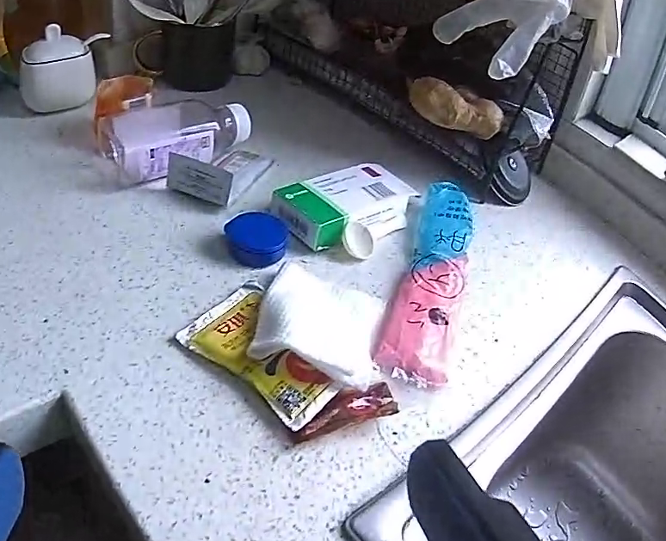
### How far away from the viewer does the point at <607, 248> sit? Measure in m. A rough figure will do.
roughly 0.53 m

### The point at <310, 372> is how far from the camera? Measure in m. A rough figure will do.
roughly 0.32 m

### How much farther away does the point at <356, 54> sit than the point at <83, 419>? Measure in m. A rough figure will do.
roughly 0.34 m

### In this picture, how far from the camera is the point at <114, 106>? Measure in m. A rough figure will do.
roughly 0.45 m

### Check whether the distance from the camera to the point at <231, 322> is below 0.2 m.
no

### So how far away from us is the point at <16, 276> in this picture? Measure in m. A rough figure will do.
roughly 0.33 m

